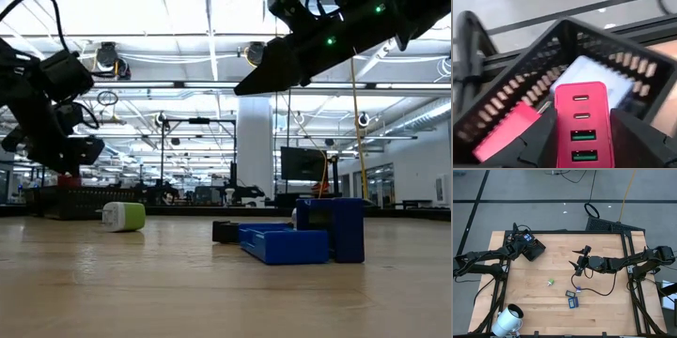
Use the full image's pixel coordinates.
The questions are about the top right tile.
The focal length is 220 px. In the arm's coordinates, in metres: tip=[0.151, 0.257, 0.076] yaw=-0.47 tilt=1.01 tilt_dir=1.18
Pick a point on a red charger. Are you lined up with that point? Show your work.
Red charger: at (582, 128)
Going straight down, the gripper lands at: (583, 115)
Offset right in the picture ≈ 0.000 m
Offset up in the picture ≈ -0.009 m
Picture right, in the arm's axes = (cos(yaw), sin(yaw)) = (cos(-0.47), sin(-0.47)) = (0.892, -0.453)
Picture up, in the arm's axes = (-sin(yaw), cos(yaw)) = (0.453, 0.892)
Move = offset right · picture right + offset up · picture up = 0.000 · (0.892, -0.453) + (-0.009) · (0.453, 0.892) = (-0.004, -0.008) m
Target = tip + move = (0.151, 0.257) + (-0.004, -0.008) = (0.147, 0.249) m
Distance to move = √((-0.004)² + (-0.008)²) = 0.009 m
Lined up (within 0.02 m)? 0.009 < 0.02, so yes
